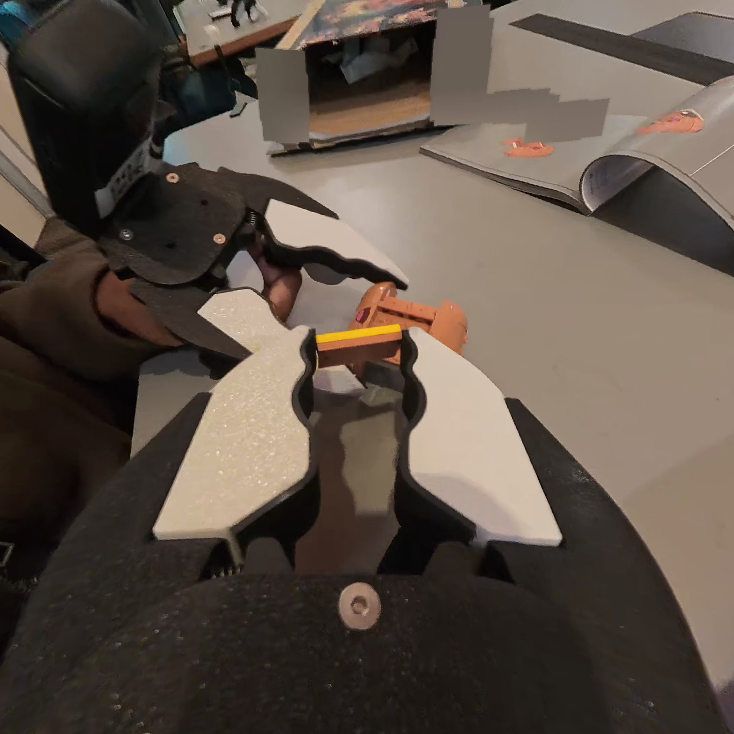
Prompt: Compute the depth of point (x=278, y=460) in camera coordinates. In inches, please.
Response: 3.0

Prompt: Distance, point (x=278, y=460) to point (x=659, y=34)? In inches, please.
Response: 25.3

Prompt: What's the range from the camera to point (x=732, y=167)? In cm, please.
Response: 21.9

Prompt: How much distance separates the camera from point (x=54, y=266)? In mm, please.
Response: 239

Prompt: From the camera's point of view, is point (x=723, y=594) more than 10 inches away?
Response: no

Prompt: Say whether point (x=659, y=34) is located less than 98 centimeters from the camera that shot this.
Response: yes

